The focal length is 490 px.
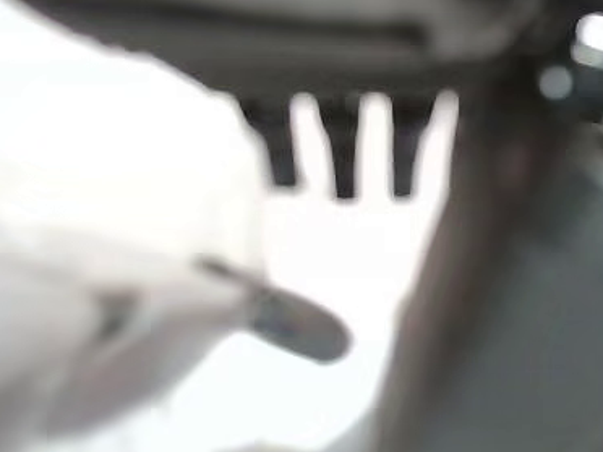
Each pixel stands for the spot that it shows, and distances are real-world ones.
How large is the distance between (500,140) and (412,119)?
9.0 centimetres

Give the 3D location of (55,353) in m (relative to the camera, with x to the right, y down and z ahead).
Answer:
(-0.069, 0.037, 0.152)

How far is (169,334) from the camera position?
9.31 inches

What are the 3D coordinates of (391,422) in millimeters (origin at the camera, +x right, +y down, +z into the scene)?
(15, 34, 82)

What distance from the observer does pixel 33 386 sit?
0.14 metres

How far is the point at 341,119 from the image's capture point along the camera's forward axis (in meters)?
0.16

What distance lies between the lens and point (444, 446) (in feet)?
0.23

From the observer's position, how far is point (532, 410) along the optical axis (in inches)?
2.28

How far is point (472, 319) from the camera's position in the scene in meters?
0.06

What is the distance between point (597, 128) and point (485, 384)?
3.4 cm

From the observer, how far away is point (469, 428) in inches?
2.58

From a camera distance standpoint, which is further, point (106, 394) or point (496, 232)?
point (106, 394)

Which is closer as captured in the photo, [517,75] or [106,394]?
[517,75]

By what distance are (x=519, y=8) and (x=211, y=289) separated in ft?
0.99

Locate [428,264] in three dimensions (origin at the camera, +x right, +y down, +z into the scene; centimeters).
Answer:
(1.8, 0.6, 6.7)

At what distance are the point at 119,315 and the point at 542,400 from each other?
169 millimetres

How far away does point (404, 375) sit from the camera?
7.5 cm

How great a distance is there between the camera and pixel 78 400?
183 mm

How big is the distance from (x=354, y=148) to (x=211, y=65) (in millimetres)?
118

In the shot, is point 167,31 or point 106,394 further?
point 106,394

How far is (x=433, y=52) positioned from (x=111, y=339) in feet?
0.55
